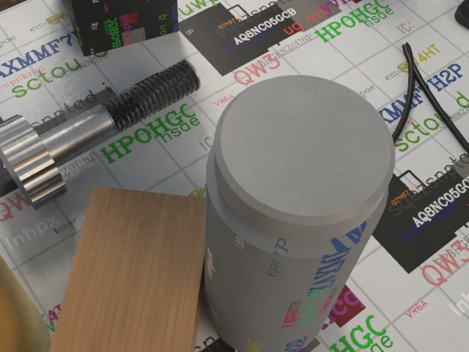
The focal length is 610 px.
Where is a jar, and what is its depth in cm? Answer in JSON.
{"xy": [289, 207], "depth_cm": 18.0}
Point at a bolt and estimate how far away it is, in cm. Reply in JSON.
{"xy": [85, 132], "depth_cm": 32.7}
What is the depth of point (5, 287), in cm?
22.6
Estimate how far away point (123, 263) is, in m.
0.281
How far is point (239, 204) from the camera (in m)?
0.187
